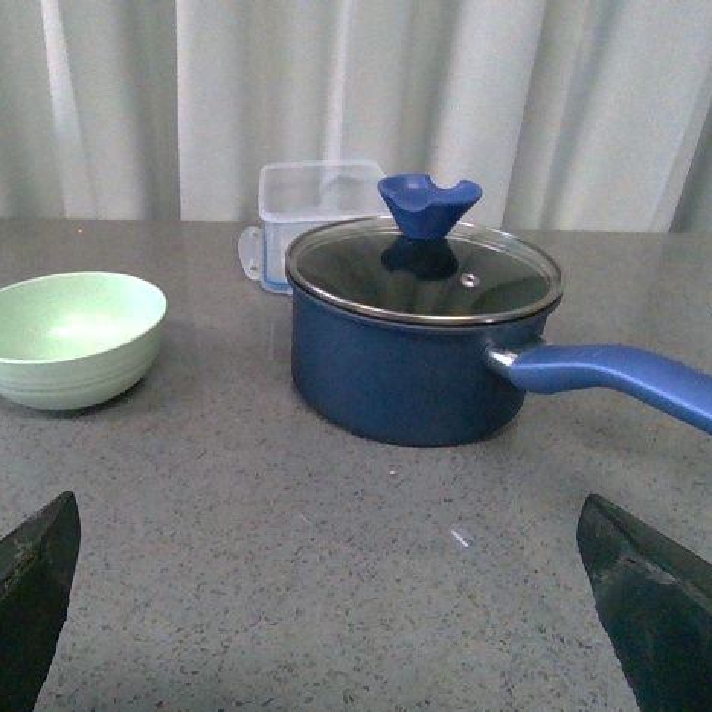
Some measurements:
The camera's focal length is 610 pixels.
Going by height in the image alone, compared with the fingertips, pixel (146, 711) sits lower.
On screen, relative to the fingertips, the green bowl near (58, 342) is higher.
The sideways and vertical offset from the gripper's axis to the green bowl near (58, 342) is 16.5 centimeters to the left and 13.7 centimeters down.
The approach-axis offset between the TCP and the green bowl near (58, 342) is 32.7 centimeters.
